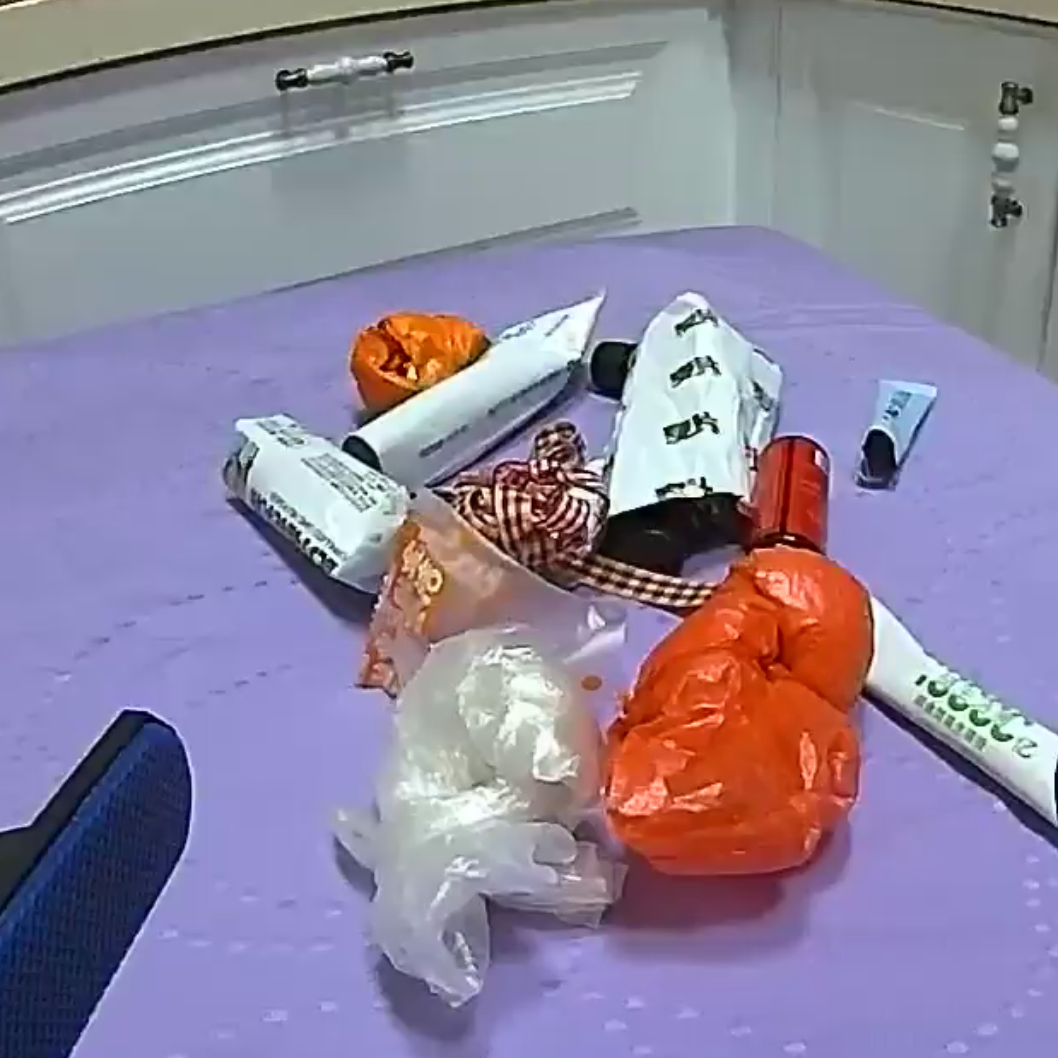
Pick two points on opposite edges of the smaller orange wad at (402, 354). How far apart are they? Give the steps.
Actual size ≈ 5.0 cm
Edges: (353, 382), (465, 320)
Apparent size = √((465 - 353)² + (382 - 320)²) = 128 px
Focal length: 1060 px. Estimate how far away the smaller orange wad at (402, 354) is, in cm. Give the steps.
Depth = focal length × actual size / apparent size = 1060 × 5.0 / 128 = 41.4 cm
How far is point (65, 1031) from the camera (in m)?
0.074
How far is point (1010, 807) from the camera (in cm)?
22.4
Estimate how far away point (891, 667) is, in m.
0.257
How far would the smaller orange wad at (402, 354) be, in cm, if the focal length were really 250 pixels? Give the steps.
Depth = focal length × actual size / apparent size = 250 × 5.0 / 128 = 9.8 cm
